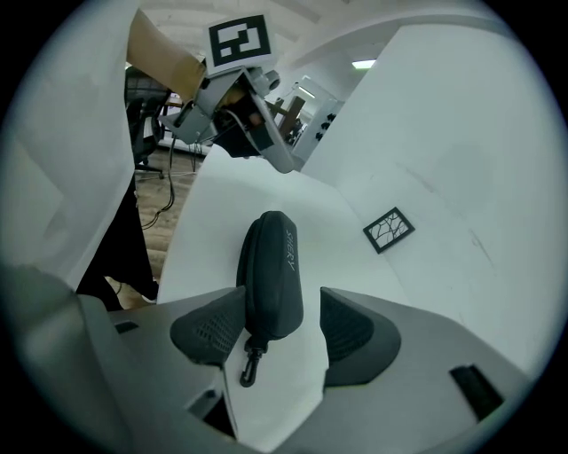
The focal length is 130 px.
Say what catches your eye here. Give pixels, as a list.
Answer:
- small clip (251, 361)

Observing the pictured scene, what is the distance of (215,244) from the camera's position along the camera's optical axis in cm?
17.7

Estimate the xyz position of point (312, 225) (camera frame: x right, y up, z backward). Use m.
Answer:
(0.073, -0.004, -0.333)

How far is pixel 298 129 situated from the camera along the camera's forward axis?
4.437 meters

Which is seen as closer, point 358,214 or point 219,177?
point 219,177

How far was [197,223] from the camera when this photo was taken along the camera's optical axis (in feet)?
0.597

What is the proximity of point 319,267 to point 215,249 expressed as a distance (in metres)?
0.187

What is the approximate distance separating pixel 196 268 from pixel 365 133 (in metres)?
0.850

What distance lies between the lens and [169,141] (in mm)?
1314

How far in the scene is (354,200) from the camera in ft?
1.898

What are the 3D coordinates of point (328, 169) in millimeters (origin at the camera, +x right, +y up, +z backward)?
(270, 328, -756)

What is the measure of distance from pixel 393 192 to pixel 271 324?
0.583m

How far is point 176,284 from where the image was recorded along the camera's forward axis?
11.8cm

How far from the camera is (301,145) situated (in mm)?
4444

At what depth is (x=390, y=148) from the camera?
17.39 inches

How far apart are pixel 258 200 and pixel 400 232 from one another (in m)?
0.471

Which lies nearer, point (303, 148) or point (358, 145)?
point (358, 145)
